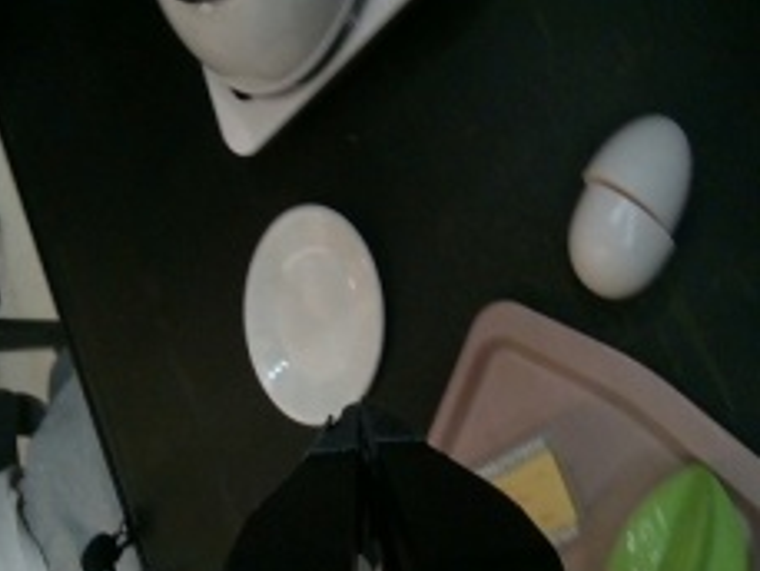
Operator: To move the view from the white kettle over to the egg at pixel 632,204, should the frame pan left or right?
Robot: Right.
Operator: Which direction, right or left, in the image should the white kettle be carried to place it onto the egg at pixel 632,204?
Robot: Right.
